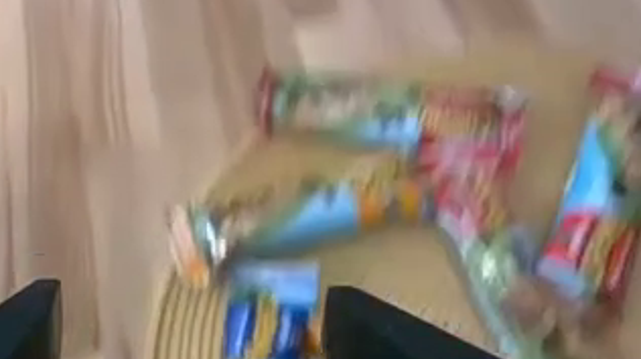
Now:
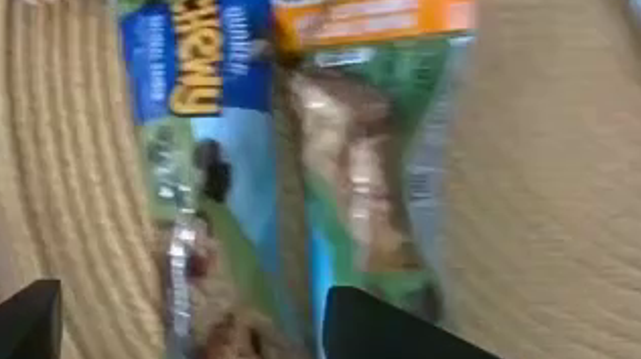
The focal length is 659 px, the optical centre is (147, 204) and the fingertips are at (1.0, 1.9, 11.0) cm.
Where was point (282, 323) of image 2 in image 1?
out of view
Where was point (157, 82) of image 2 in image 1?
[239, 341]
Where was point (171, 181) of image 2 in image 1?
out of view
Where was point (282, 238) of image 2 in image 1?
out of view
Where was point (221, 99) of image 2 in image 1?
out of view
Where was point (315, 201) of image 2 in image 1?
out of view
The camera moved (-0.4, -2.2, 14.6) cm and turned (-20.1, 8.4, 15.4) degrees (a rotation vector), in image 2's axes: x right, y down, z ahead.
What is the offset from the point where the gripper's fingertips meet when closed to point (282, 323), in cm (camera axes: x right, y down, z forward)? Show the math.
Match in image 1: out of view, so can't triangulate
Depth ≈ 14.0 cm
Right of the camera = (x - centre x) * depth / focal length = (282 - 147) * 14.0 / 659 = 2.9 cm
Down from the camera = (y - centre y) * depth / focal length = (323 - 204) * 14.0 / 659 = 2.5 cm
Offset = (right, down, depth) - fingertips = (2.9, 2.5, 14.0) - (1.0, 1.9, 11.0) = (1.9, 0.6, 3.0) cm
If I closed now, would that point be between the fingertips? no
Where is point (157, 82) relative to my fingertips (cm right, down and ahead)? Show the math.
Match in image 1: (239, 341)
Lens distortion: small
Corrected for the turn = (239, 341) rotated by (20.1, -8.4, -15.4) degrees = (143, 93)
Disparity in x = 143 - 157 = -14 px
Pixels from centre = 143 - 147 = -4 px
Depth = (focal length * move right - pixels from centre * move ahead) / disparity = (659 * (-0.4) - (-4) * 14.6) / (-14) = (-263.6 - (-58.4)) / (-14) = -205.2 / (-14) = 14.7 cm
Right of the camera = (x - centre x) * depth / focal length = (157 - 147) * 14.7 / 659 = 0.2 cm
Down from the camera = (y - centre y) * depth / focal length = (82 - 204) * 14.7 / 659 = -2.7 cm
Offset = (right, down, depth) - fingertips = (0.2, -2.7, 14.7) - (1.0, 1.9, 11.0) = (-0.8, -4.6, 3.7) cm
If I closed now, would that point be between the fingertips? no
